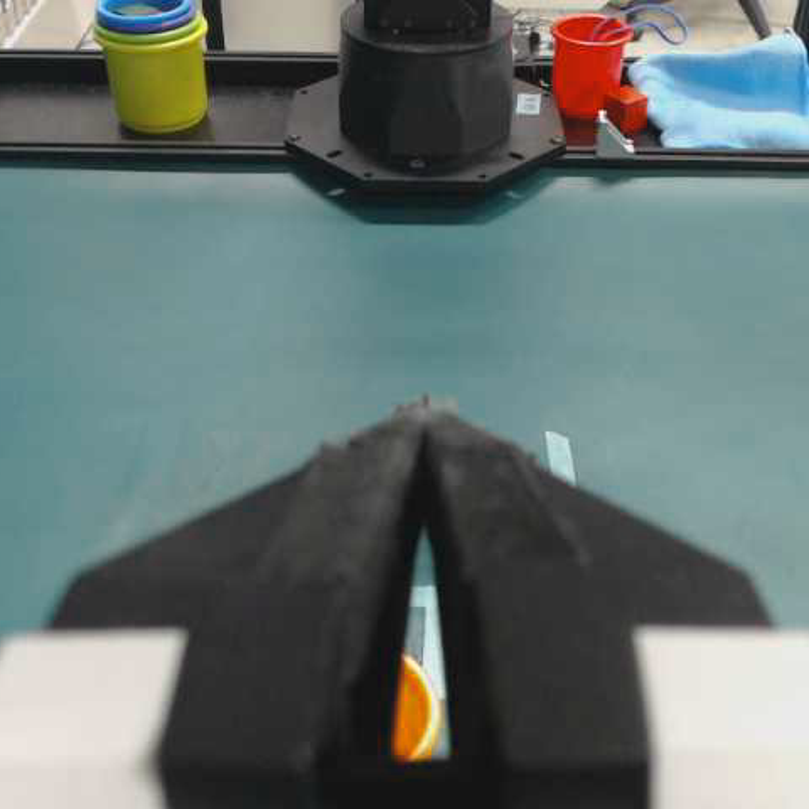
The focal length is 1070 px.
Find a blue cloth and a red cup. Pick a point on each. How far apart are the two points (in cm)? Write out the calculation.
Blue cloth: pixel (739, 88), depth ≈ 88.4 cm
Red cup: pixel (587, 63), depth ≈ 83.4 cm
Difference in the image plane ≈ 13.4 cm
Depth difference = 88.4 - 83.4 = 5.0 cm
Straight-line distance = √(difference in the image plane² + depth difference²) = √(13.4² + 5.0²) = 14.3 cm
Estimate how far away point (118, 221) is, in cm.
77.3
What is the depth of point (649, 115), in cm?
86.1
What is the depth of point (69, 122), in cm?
88.2
